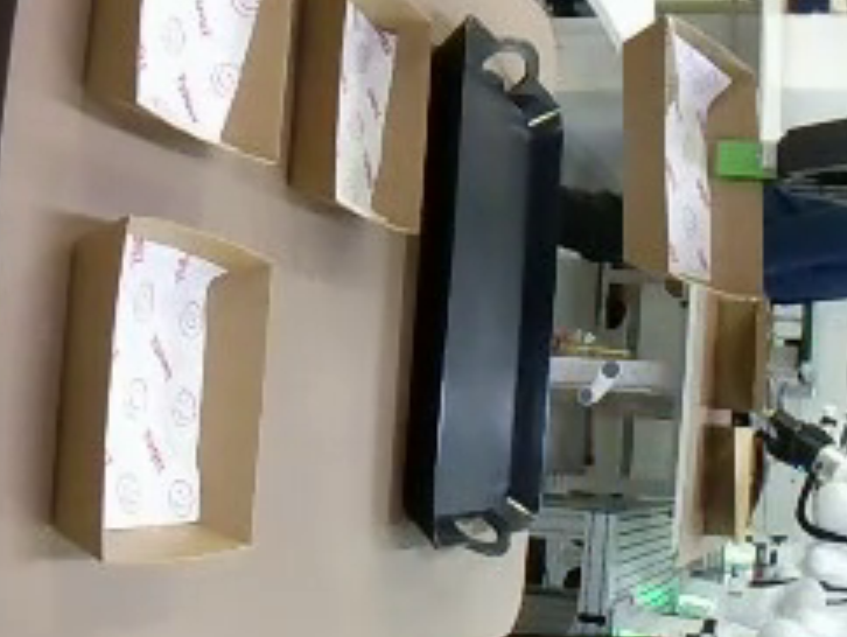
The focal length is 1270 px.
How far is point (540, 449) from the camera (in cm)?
113.3
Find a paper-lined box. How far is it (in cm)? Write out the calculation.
Pixel: (166, 341)
Edges: (147, 561), (175, 226)
Span in pixels = √((175 - 147)² + (561 - 226)²) = 336 px
Physical span ≈ 15.7 cm
Depth = focal length × physical span / span in pixels = 1270 × 15.7 / 336 = 59.3 cm
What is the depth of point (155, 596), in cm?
60.9
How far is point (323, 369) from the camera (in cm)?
77.7
